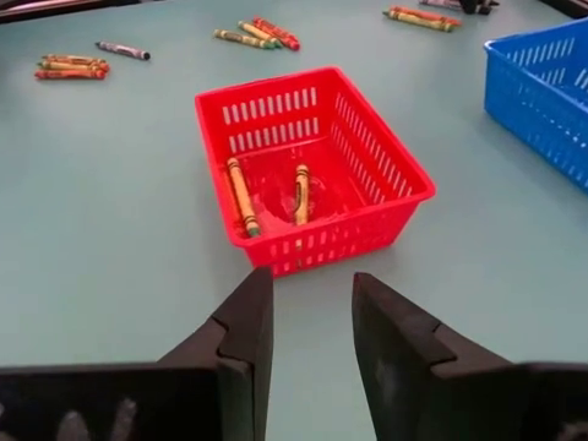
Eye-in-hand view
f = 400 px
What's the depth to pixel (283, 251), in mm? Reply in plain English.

Along the camera's viewing axis, pixel (283, 251) is 220 mm out.

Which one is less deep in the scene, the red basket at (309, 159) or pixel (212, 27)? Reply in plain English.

Measured from the camera, the closer of the red basket at (309, 159) and pixel (212, 27) is the red basket at (309, 159).

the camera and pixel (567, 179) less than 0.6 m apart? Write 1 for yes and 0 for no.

1

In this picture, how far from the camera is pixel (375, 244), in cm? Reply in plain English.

Pixel (375, 244) appears at a camera distance of 24.9 cm.

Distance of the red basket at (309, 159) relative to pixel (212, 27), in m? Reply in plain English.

Straight-line distance, pixel (212, 27) to the red basket at (309, 159): 0.305 m.

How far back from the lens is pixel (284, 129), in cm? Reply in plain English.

The z-distance from the camera to pixel (284, 129) is 32.5 cm.

